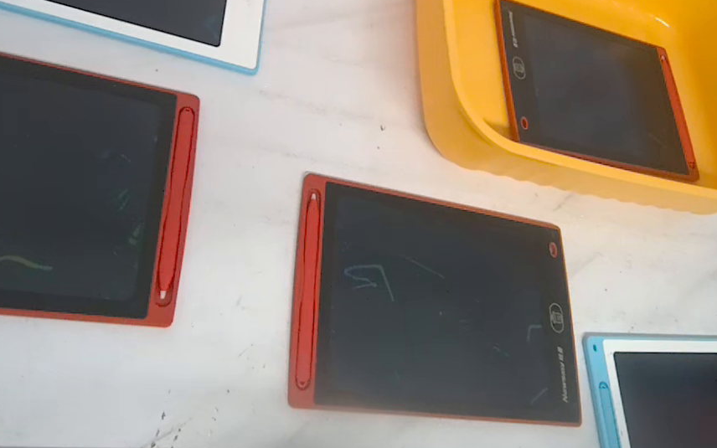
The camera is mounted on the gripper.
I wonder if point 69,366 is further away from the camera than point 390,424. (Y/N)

N.

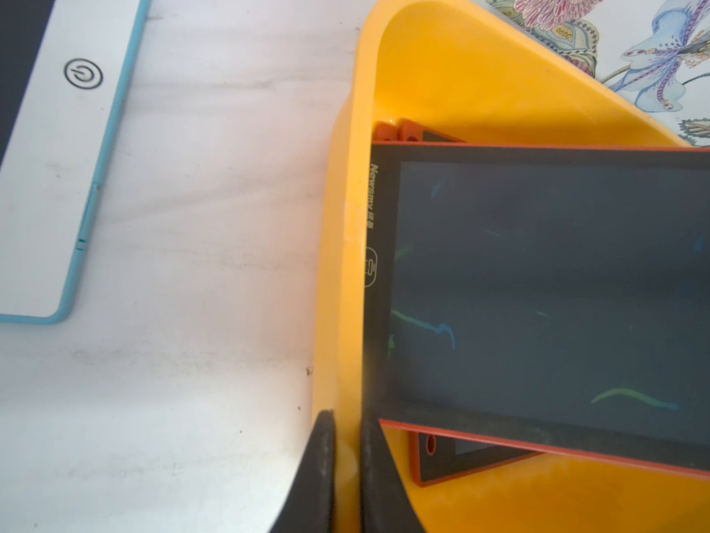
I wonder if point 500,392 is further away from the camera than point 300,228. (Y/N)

N.

